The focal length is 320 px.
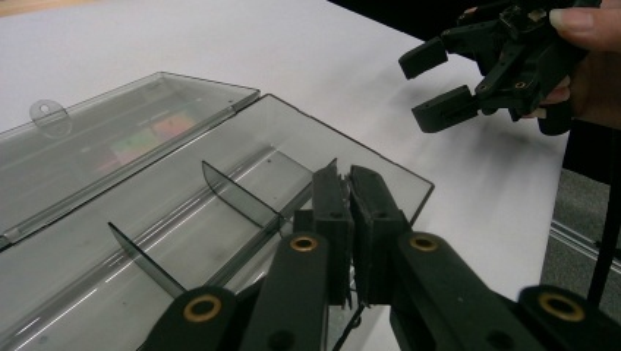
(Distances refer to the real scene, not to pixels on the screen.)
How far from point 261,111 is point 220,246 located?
0.304ft

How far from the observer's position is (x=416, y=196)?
7.30 inches

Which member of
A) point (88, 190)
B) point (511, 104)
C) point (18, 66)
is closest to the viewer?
point (88, 190)

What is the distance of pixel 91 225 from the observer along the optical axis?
17.7cm

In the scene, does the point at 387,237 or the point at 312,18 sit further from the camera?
the point at 312,18

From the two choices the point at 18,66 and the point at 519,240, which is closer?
the point at 519,240

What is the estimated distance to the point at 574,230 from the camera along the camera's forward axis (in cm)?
112.3

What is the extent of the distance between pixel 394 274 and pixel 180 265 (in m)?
0.133

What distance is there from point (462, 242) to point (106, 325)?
0.206m

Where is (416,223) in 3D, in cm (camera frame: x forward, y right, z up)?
(21.4, 7.1, -3.2)

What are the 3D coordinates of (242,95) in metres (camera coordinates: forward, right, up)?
(0.262, -0.057, 0.066)

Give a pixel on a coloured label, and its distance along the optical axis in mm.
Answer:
[150, 132], 234 mm

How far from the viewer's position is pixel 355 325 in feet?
0.414

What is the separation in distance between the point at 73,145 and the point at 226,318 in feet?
0.726

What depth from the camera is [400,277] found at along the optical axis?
0.073 metres

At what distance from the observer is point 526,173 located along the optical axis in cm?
26.8

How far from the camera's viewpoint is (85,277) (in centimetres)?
15.8

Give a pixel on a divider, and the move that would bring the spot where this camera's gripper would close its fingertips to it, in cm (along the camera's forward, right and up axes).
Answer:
[235, 199], offset (7.9, -5.5, -0.7)

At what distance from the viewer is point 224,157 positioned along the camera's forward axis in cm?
21.0
